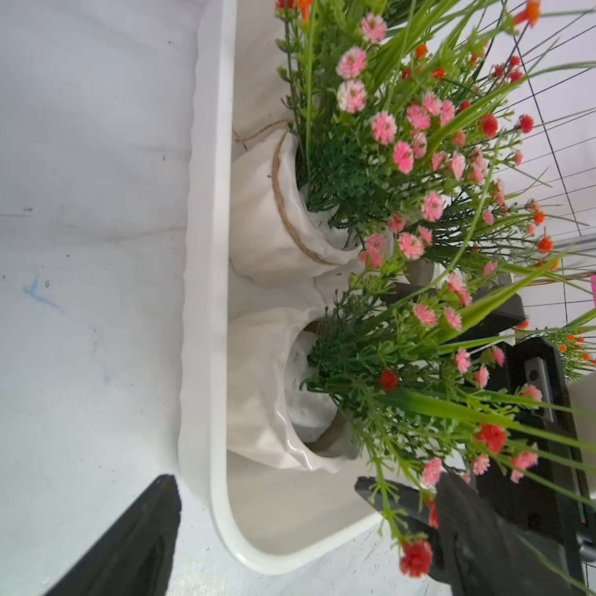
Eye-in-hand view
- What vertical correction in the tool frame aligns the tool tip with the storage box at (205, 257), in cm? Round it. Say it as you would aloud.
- Up three centimetres
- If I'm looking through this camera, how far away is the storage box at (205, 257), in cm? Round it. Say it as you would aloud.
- Sixteen centimetres
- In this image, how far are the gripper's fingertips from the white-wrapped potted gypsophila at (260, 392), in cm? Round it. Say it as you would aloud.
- Seven centimetres
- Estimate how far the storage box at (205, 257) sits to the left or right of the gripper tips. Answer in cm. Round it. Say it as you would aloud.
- Left four centimetres
